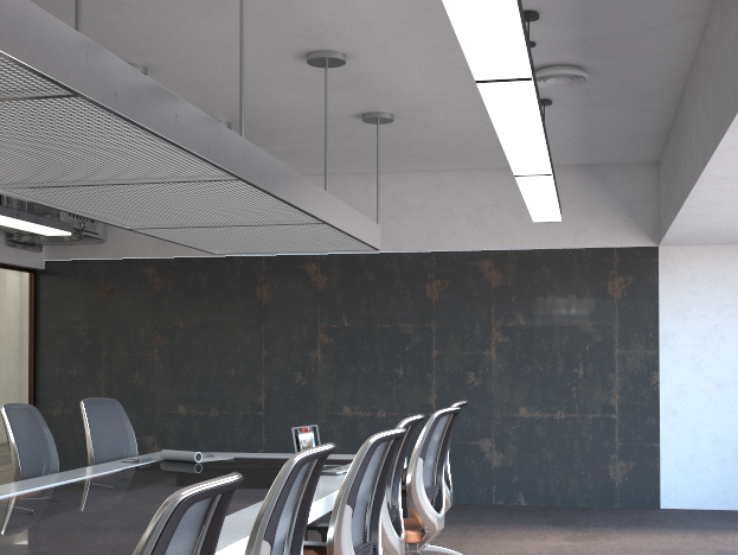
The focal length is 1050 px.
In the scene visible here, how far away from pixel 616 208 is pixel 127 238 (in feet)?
16.9

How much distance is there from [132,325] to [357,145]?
3.49 m

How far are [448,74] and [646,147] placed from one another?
313 centimetres

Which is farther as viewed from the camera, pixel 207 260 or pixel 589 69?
pixel 207 260

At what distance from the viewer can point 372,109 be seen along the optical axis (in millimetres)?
8127

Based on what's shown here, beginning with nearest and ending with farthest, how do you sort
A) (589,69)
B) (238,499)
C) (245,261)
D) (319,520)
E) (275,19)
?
1. (238,499)
2. (275,19)
3. (589,69)
4. (319,520)
5. (245,261)

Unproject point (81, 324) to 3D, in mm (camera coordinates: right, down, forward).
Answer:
(-3120, 510, 11414)

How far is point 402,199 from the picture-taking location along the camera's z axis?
10.8m

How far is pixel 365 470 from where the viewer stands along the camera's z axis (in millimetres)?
3980

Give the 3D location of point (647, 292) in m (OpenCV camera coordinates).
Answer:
(2.71, 0.15, 10.21)

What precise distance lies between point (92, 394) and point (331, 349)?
8.83ft

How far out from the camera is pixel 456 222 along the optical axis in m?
10.7

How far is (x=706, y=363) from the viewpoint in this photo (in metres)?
10.0

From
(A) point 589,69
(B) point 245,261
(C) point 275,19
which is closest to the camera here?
(C) point 275,19

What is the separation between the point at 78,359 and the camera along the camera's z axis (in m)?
11.4

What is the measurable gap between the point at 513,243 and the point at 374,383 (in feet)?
6.53

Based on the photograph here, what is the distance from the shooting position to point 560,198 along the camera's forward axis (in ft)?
34.3

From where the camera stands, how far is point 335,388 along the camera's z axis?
10.8 meters

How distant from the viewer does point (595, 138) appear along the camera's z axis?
30.0ft

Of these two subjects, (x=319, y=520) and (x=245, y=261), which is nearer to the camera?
(x=319, y=520)

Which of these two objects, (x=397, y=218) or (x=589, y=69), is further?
(x=397, y=218)

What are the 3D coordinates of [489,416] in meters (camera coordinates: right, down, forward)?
(1.21, 1.39, 10.42)

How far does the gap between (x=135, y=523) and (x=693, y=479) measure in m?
6.99
